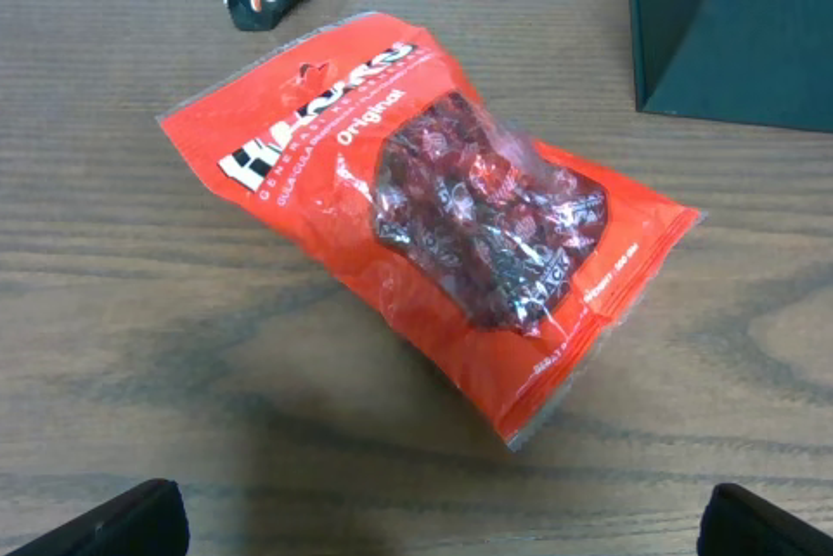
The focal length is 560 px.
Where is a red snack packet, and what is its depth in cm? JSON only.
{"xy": [497, 241], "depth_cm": 17.9}
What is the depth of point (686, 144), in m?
0.24
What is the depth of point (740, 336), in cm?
21.4
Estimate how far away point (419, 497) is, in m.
0.19
